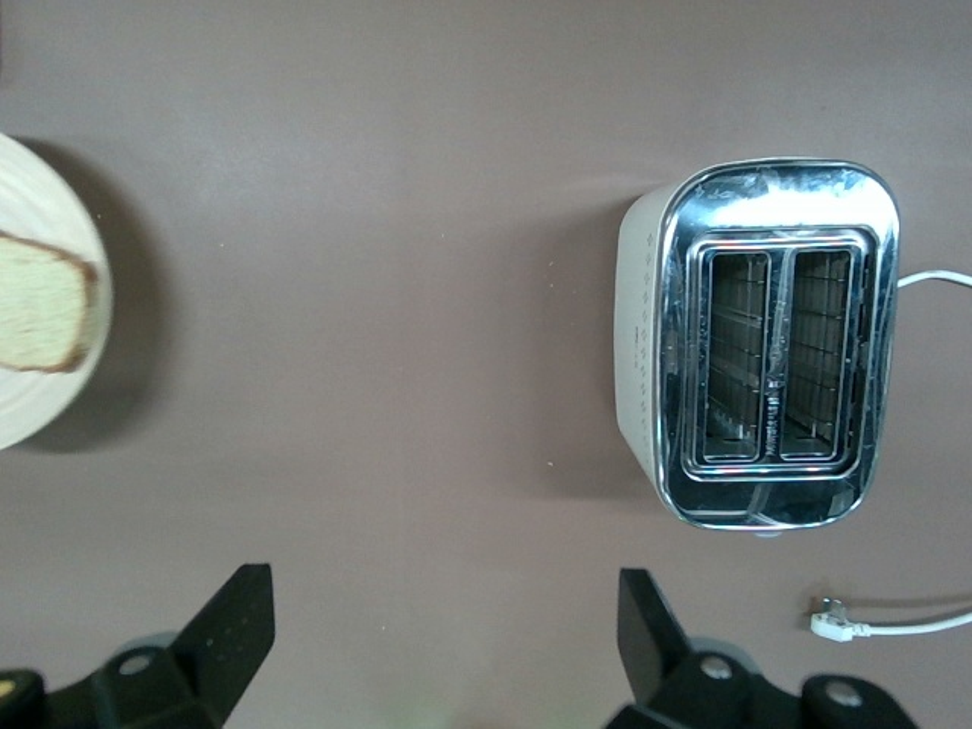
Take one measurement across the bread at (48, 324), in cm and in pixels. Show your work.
Real size: about 11.8 cm
Opposite edges: (48, 246), (48, 371)
Size in the image = 371 - 246 = 125 px
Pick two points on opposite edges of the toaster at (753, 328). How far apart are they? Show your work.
Real size: about 24.9 cm
Opposite edges: (745, 528), (761, 160)
Size in the image = sqrt((761 - 745)^2 + (528 - 160)^2) = 368 px
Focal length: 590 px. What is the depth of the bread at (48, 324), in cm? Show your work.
Distance = focal length * real size / size in the image = 590 * 11.8 / 125 = 55.7 cm
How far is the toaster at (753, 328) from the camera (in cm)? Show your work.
Distance = focal length * real size / size in the image = 590 * 24.9 / 368 = 39.9 cm
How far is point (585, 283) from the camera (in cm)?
55.9
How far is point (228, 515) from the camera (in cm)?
61.2
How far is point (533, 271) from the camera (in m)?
0.558
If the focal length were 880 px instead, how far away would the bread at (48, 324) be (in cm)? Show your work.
Distance = focal length * real size / size in the image = 880 * 11.8 / 125 = 83.1 cm
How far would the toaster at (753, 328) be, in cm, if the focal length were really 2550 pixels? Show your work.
Distance = focal length * real size / size in the image = 2550 * 24.9 / 368 = 172.5 cm
